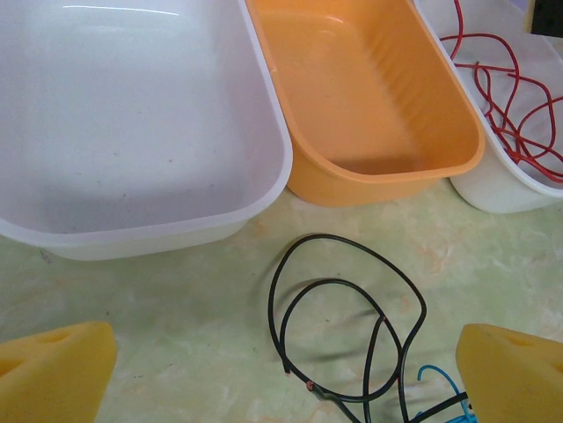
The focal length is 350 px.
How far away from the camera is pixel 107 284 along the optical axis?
206 mm

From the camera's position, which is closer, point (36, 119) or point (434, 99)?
point (36, 119)

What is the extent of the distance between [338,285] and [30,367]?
0.668ft

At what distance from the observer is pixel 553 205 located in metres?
0.353

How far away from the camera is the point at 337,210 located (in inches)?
10.84

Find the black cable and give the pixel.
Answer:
[334,238]

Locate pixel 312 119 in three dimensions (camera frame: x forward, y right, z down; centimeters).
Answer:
(30.5, 2.7, -8.1)

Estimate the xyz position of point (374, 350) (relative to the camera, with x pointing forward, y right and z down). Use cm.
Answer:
(23.5, 6.3, 9.5)

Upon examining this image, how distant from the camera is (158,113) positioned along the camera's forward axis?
263 mm

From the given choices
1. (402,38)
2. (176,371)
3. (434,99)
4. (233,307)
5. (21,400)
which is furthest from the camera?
(402,38)

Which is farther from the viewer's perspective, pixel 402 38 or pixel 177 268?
pixel 402 38

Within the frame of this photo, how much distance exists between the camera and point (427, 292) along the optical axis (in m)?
0.266

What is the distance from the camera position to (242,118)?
0.264m

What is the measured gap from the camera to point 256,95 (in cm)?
23.4

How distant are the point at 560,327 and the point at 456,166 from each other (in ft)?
0.585

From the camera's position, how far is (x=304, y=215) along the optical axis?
0.265 meters

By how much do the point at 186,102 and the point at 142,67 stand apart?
0.154ft

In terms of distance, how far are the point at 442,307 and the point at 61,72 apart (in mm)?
338
